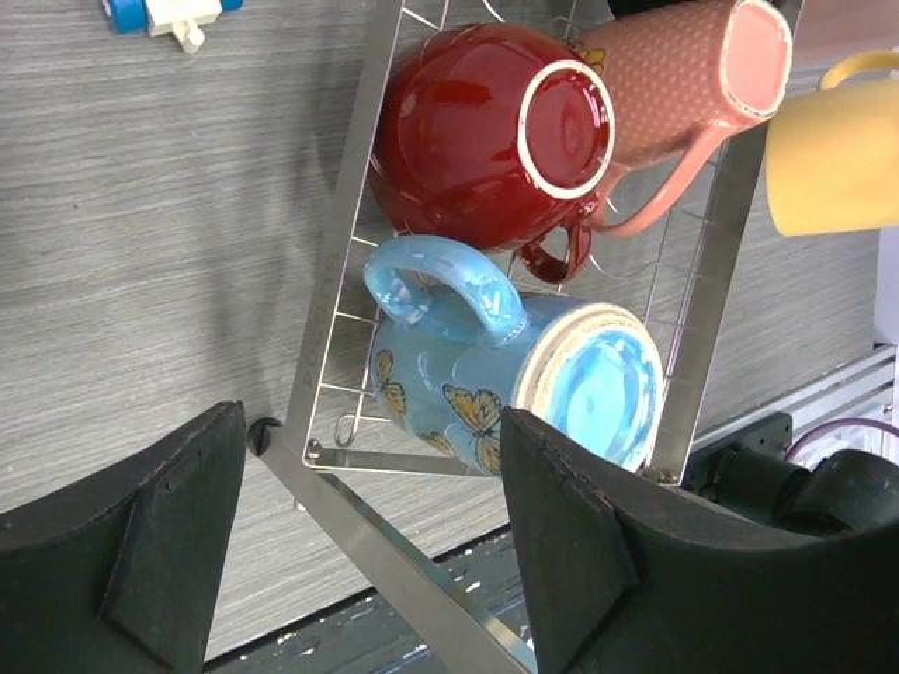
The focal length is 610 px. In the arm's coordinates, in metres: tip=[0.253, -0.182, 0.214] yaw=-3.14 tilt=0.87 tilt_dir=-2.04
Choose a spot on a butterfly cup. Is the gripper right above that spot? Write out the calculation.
Butterfly cup: pixel (502, 381)
Where the gripper would land: (199, 332)
Error right in the picture ≈ 0.081 m
Error up in the picture ≈ -0.007 m
Picture right, in the arm's axes = (cos(yaw), sin(yaw)) = (cos(-3.14), sin(-3.14)) = (-1.000, -0.002)
Picture up, in the arm's axes = (-sin(yaw), cos(yaw)) = (0.002, -1.000)
Move = error right × picture right + error up × picture up = 0.081 × (-1.000, -0.002) + (-0.007) × (0.002, -1.000) = (-0.081, 0.007) m
Goal = tip + move = (0.253, -0.182) + (-0.081, 0.007) = (0.172, -0.175) m
Length of the move = √((-0.081)² + 0.007²) = 0.081 m
Lined up (within 0.02 m)? 0.081 ≥ 0.02, so no
